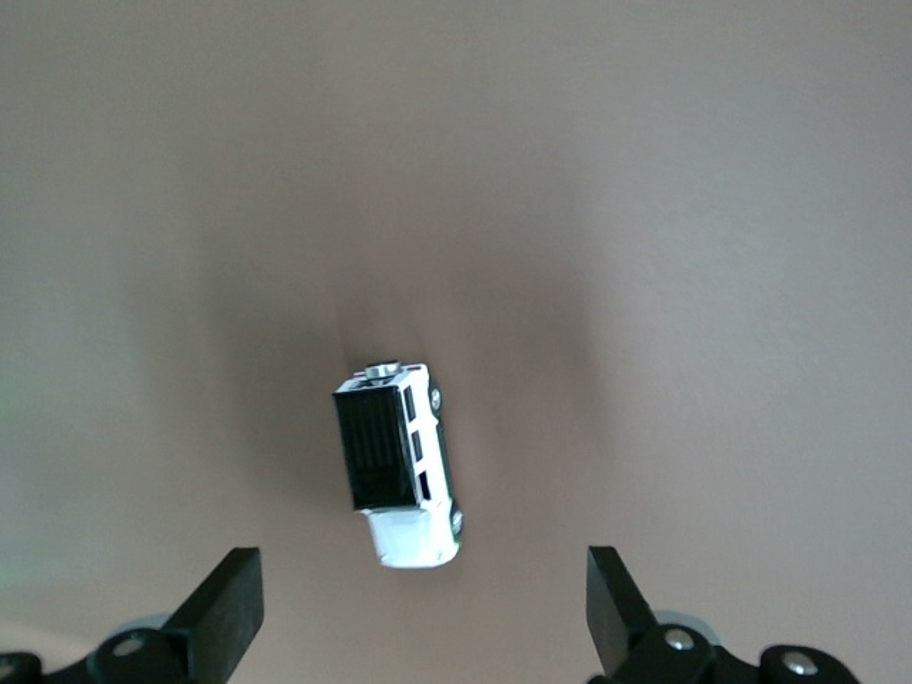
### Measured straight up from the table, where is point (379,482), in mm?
48

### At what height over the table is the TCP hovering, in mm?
182

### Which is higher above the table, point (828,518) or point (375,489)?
point (375,489)

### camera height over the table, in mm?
329

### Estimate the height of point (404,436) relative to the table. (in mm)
48

